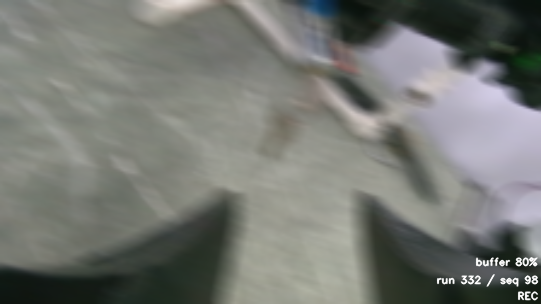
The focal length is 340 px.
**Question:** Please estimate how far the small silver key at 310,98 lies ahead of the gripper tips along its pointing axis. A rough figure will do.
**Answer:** 3 in

